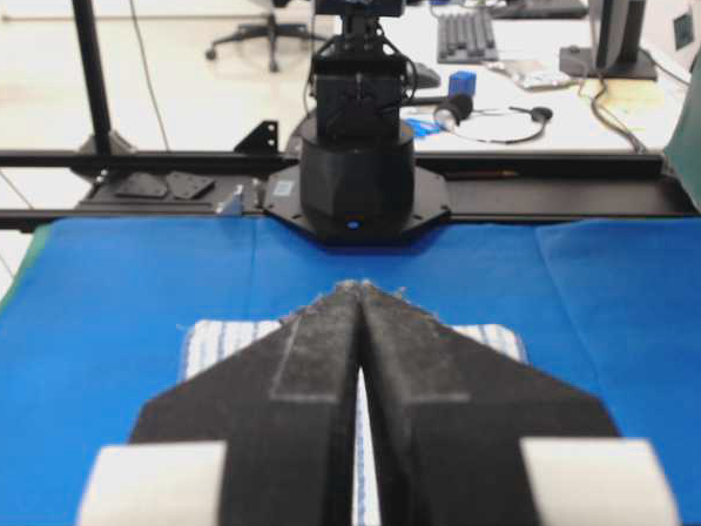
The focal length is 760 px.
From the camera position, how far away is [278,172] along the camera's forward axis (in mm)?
888

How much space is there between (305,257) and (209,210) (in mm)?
154

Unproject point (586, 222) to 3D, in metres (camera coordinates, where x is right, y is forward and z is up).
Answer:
(0.257, 0.838, 0.044)

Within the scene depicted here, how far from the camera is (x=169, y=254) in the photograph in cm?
76.5

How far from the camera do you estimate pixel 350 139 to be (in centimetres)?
73.5

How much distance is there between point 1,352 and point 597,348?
492 mm

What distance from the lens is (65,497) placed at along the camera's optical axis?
1.599 ft

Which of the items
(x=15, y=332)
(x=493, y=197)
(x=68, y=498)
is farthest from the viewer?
(x=493, y=197)

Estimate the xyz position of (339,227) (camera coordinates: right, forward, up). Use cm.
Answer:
(-1.1, 76.7, 3.6)

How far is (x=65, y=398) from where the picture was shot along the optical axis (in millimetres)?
570

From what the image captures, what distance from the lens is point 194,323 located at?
663mm

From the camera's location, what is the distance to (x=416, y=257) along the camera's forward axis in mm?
765

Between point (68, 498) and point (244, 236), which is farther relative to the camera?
point (244, 236)

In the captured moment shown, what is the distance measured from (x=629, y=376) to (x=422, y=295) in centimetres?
19.3

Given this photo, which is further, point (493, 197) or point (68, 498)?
point (493, 197)

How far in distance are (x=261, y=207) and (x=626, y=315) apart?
1.304 ft

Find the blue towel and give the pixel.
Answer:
(222,339)

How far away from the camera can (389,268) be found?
746 mm
